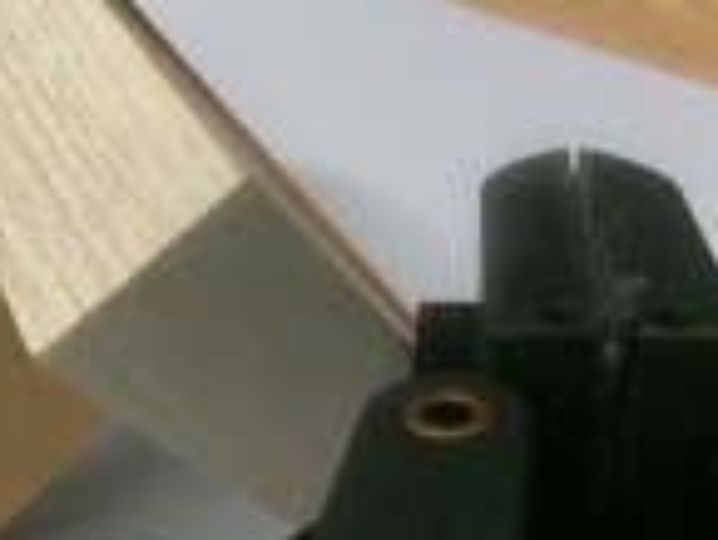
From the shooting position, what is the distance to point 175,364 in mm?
81

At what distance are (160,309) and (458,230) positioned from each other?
0.281 m

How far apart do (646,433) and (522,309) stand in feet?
0.042

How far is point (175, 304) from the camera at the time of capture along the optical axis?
78 millimetres

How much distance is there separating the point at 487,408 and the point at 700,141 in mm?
320

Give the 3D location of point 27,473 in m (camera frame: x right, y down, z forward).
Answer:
(-0.066, 0.040, 0.227)

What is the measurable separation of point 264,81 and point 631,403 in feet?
1.225

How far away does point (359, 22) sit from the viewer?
460 millimetres

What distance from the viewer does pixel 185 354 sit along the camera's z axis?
8.1 centimetres

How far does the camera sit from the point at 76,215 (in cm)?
8.0

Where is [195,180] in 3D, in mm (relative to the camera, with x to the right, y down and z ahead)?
(-11, -6, 77)

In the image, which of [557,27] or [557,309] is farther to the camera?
[557,27]

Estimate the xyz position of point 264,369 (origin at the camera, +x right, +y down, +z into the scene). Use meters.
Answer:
(-0.007, 0.008, 0.085)

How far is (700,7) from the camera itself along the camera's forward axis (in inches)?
18.17

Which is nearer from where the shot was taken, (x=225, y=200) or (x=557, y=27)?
(x=225, y=200)

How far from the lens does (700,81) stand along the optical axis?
421mm

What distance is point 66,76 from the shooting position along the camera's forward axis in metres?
0.091

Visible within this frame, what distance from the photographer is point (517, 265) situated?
0.282 ft

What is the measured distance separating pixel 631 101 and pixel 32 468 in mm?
256
